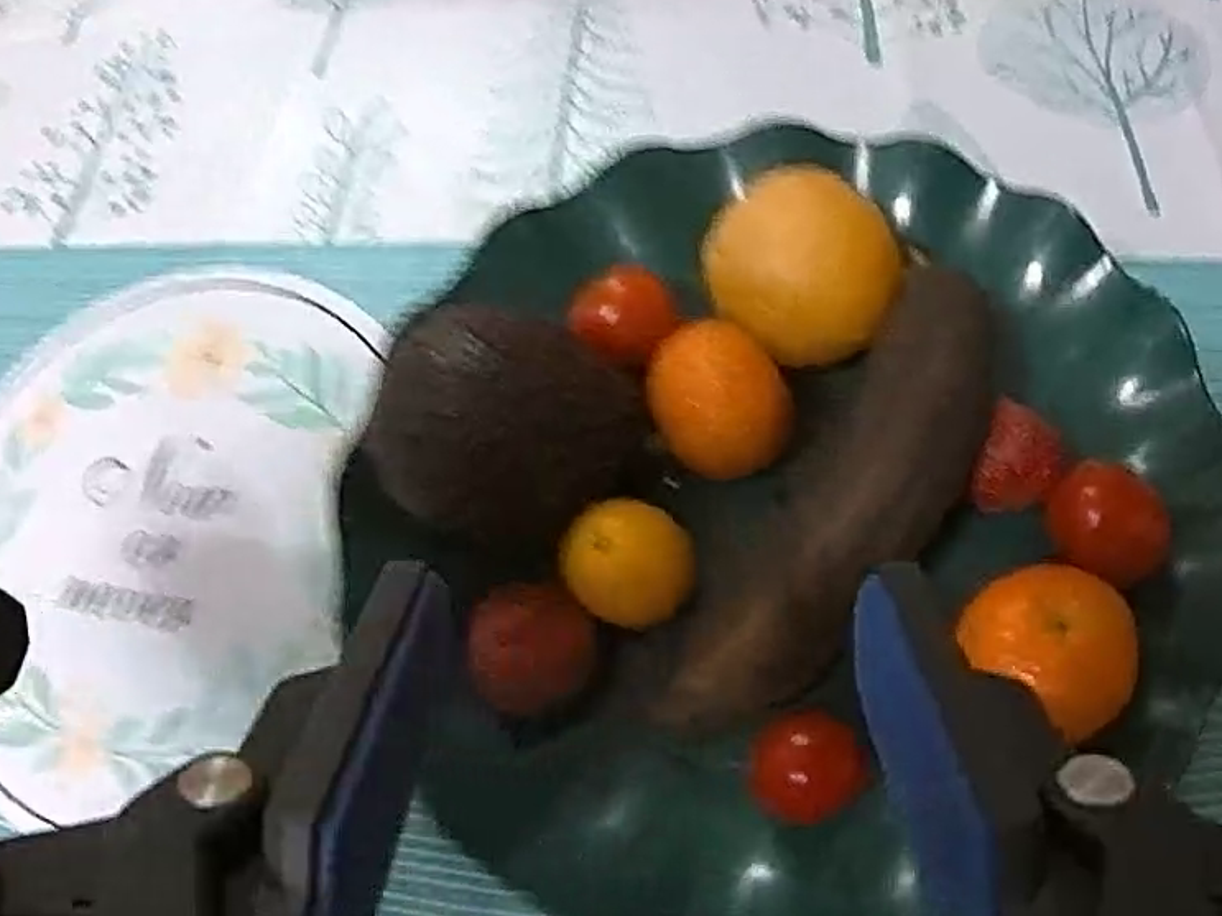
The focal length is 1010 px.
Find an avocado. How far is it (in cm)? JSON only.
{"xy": [495, 428], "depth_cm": 23.2}
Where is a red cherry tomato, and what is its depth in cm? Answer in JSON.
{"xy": [806, 770], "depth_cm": 20.7}
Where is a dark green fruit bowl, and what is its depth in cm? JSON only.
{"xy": [632, 829], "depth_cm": 21.8}
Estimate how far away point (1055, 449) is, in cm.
23.9
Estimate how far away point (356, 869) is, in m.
0.075
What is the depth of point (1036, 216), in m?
0.285
